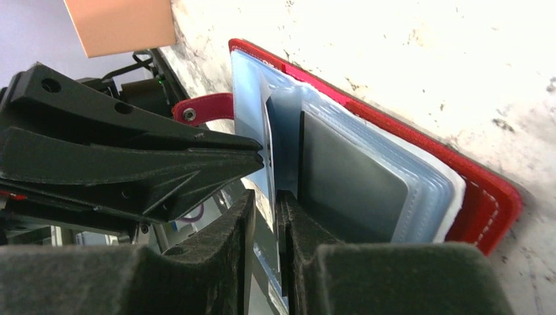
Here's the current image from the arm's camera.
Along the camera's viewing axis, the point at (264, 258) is 0.276 meters out.
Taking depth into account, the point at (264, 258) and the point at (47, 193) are 0.190 meters apart.
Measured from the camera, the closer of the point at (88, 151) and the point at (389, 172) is the point at (389, 172).
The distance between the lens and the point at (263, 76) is 0.142 meters.
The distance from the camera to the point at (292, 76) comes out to 0.130 meters.
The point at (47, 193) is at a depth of 0.131 meters.
